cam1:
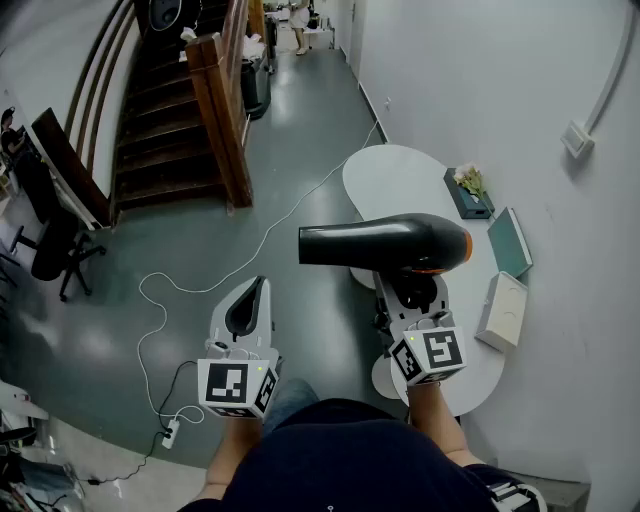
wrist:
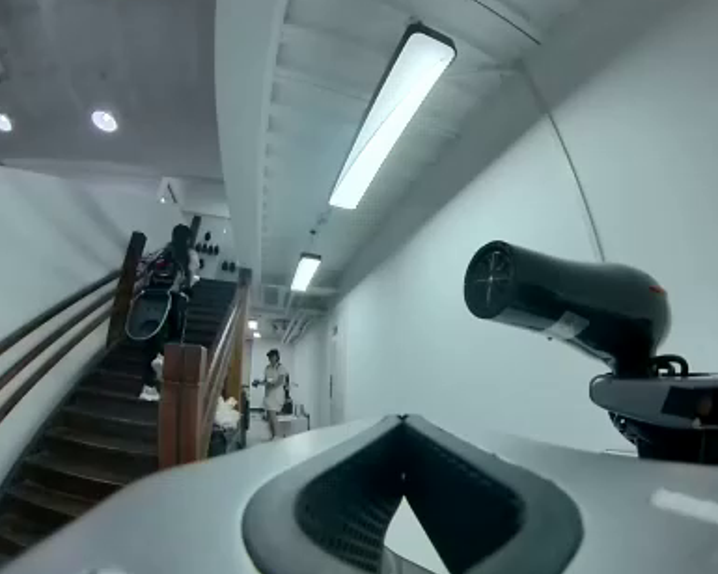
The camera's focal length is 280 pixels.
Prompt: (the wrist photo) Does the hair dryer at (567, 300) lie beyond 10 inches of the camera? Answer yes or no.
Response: no

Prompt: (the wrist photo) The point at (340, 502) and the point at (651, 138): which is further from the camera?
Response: the point at (651, 138)

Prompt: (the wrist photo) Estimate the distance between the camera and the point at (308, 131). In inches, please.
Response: ~64.9 inches

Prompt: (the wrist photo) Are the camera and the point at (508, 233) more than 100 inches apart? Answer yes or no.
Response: no

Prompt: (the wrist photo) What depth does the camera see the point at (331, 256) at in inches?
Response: ~137.5 inches

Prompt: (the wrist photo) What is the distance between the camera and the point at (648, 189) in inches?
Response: ~21.0 inches

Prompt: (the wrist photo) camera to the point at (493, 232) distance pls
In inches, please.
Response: ~47.9 inches

